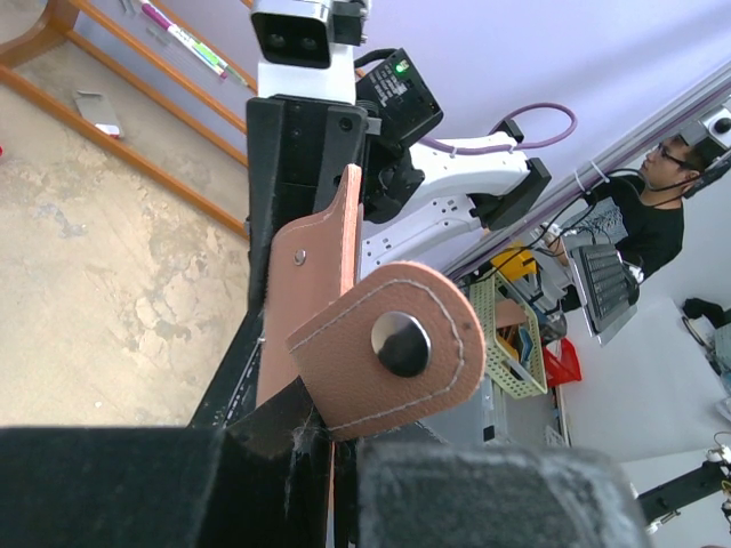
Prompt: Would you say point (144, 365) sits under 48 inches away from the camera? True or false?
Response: True.

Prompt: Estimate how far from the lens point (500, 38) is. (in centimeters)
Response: Approx. 69.1 centimeters.

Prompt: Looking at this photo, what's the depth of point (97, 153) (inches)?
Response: Approx. 25.3 inches.

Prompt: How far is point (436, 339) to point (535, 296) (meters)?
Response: Approx. 1.544 meters.

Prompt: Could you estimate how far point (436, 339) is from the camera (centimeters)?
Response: Approx. 6.0 centimeters.

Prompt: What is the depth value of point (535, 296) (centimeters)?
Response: Approx. 150.3 centimeters.

